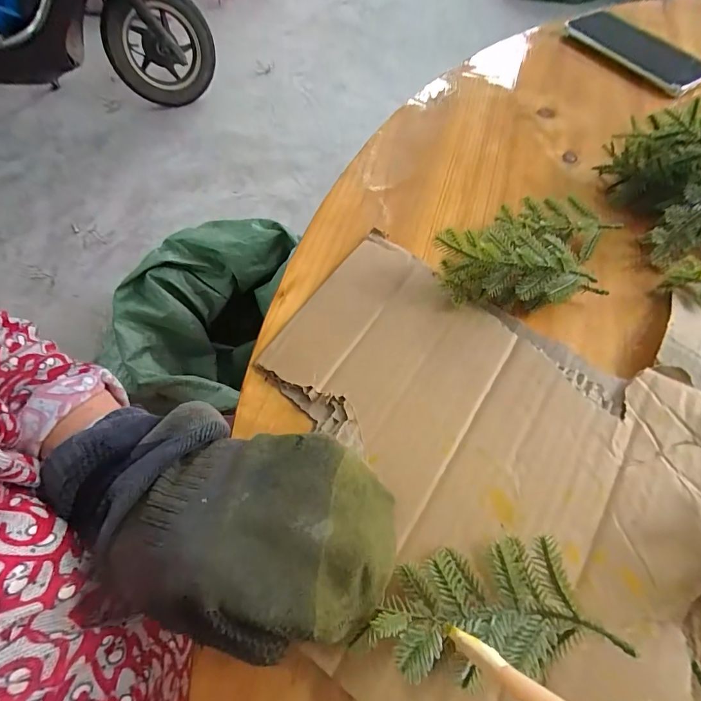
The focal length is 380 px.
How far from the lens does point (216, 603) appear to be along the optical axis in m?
0.158

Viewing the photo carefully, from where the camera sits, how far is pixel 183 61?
1.397 metres

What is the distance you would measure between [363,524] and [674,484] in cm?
17.7

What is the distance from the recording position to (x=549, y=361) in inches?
10.13

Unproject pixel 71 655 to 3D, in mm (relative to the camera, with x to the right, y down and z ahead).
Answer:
(-119, 131, 168)

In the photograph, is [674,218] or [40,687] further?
[674,218]

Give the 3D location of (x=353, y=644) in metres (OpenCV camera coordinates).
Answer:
(0.001, 0.134, 0.178)

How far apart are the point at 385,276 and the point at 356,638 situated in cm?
21.8

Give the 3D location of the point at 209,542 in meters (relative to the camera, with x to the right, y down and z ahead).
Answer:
(-0.059, 0.080, 0.163)

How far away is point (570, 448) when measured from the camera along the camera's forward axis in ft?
0.743

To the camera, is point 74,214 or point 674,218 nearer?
point 674,218

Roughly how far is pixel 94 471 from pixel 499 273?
0.270 metres

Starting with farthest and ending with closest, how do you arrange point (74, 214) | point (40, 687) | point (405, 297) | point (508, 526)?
point (74, 214) > point (405, 297) > point (508, 526) > point (40, 687)

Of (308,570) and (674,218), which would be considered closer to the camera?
(308,570)

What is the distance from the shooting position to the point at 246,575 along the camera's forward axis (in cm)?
16.3

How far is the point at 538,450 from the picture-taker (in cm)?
22.6

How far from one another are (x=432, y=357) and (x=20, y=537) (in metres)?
0.236

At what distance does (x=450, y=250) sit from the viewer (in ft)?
0.870

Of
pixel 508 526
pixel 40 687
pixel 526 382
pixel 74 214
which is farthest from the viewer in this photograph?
pixel 74 214

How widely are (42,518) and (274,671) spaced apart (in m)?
0.137

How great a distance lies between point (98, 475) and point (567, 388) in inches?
10.90

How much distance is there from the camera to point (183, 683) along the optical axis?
242mm

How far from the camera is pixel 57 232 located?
1.253 meters
